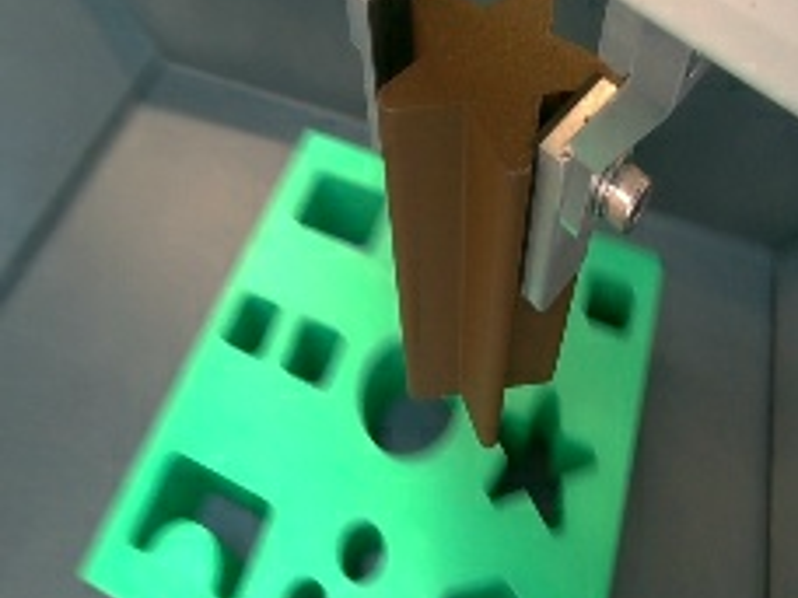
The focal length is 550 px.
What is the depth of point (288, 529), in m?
0.258
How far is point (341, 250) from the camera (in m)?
0.320
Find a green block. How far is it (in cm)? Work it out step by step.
Pixel: (274, 519)
Edges: (177, 388), (619, 545)
Size in the image = √((619 − 177)² + (545 − 388)²) = 469 px
Physical size ≈ 23.0 cm
Distance = focal length × physical size ÷ size in the image = 550 × 23.0 ÷ 469 = 27.0 cm
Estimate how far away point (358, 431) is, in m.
0.276
